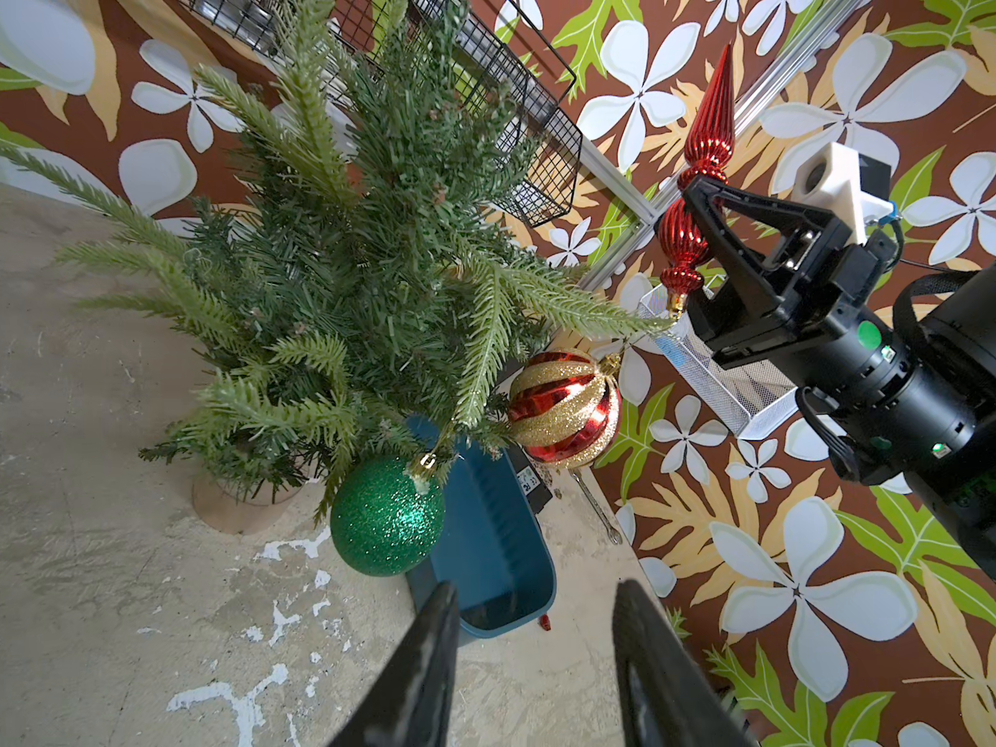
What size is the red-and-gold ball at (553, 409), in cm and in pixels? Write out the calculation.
Physical span ≈ 6.8 cm
Opposite edges: (508, 409), (619, 409)
Span in the image = 619 - 508 = 111 px
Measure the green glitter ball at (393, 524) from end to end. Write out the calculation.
Physical span ≈ 5.5 cm
Opposite edges: (339, 486), (430, 550)
Span in the image = √((430 - 339)² + (550 - 486)²) = 111 px
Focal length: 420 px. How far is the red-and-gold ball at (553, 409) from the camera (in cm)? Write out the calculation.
Depth = focal length · physical span / span in the image = 420 · 6.8 / 111 = 25.7 cm
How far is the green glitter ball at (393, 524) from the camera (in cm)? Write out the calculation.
Depth = focal length · physical span / span in the image = 420 · 5.5 / 111 = 20.8 cm
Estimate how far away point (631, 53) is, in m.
0.616
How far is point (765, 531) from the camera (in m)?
0.685
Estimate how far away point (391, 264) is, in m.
0.208
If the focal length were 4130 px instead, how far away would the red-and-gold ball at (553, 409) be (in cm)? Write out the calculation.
Depth = focal length · physical span / span in the image = 4130 · 6.8 / 111 = 253.0 cm
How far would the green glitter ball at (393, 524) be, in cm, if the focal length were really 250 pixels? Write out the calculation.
Depth = focal length · physical span / span in the image = 250 · 5.5 / 111 = 12.4 cm
